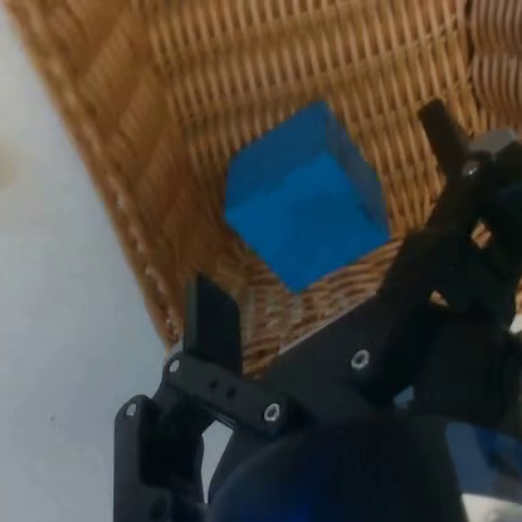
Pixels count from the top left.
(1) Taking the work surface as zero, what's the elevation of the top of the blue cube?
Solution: Approximately 2.8 in
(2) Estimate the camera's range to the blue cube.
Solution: Approximately 11.7 in
